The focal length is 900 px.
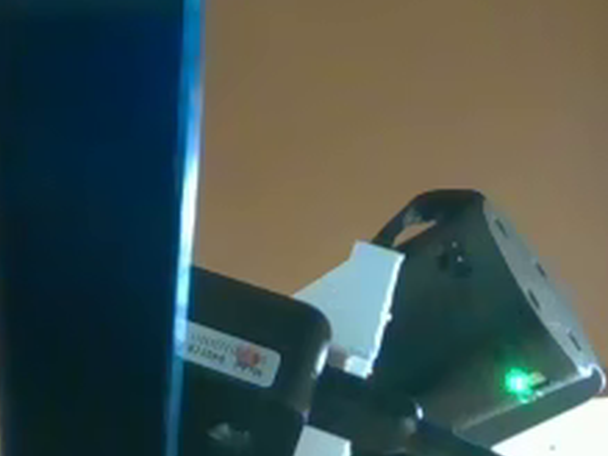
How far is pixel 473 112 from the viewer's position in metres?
0.988

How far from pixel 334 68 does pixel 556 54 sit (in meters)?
0.223

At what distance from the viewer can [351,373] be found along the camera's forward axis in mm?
191

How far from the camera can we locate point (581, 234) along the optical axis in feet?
3.423

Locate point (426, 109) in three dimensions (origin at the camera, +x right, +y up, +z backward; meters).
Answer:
(0.121, 0.123, -0.980)

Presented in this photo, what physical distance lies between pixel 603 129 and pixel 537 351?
806mm

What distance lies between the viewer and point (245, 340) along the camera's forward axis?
174mm

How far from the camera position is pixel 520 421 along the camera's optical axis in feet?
0.882

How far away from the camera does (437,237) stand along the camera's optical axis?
269 millimetres

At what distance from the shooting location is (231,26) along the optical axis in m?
0.924

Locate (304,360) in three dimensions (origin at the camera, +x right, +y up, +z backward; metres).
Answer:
(-0.001, -0.025, -0.174)

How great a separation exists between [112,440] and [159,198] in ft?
0.053

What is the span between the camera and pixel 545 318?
0.256 meters

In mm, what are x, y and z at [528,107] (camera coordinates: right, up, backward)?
(224, 126, -993)

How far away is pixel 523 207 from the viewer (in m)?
1.025

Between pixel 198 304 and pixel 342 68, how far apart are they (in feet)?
2.628

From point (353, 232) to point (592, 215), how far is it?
251 mm
